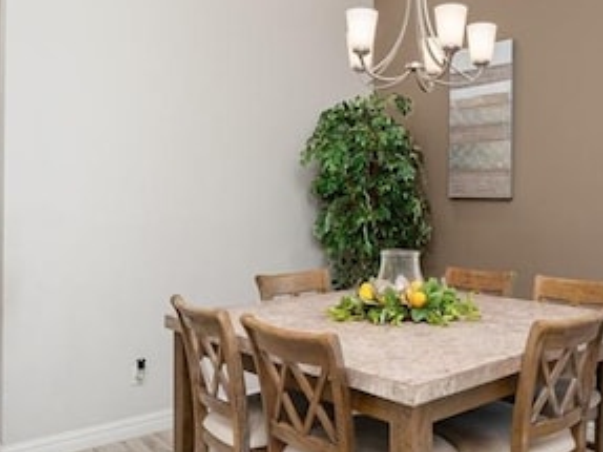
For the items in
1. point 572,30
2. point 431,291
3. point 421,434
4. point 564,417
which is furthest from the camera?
point 572,30

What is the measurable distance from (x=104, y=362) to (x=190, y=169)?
46.7 inches

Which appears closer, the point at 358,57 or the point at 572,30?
the point at 358,57

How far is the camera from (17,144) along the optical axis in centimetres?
343

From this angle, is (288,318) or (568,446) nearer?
(568,446)

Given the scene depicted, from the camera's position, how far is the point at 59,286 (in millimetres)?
3601

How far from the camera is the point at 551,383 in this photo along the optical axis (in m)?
1.86

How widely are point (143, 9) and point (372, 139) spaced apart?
1.53 m

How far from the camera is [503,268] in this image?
3900 mm

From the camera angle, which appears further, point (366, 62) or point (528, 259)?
point (528, 259)

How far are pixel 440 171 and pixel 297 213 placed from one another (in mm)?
1014

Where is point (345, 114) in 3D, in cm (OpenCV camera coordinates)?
(30, -72, 417)

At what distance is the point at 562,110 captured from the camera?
11.6 ft

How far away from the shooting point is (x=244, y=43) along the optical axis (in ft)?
13.7

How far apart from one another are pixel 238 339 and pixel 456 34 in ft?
4.42

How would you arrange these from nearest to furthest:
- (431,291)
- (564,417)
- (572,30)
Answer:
(564,417) → (431,291) → (572,30)

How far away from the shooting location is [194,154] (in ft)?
13.2

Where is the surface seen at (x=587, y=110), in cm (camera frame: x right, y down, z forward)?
(158, -64, 340)

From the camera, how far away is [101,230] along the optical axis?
370cm

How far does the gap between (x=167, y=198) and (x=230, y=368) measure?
2.02 m

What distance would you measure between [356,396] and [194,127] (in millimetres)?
2538

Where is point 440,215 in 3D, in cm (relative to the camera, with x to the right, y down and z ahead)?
(95, -7, 433)

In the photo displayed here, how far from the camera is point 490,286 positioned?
3.08 meters
